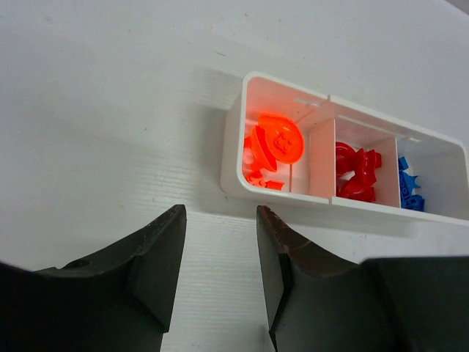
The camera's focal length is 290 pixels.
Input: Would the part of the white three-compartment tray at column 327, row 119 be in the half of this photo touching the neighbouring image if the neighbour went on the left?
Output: no
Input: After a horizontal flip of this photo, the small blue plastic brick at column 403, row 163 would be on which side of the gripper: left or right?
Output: left
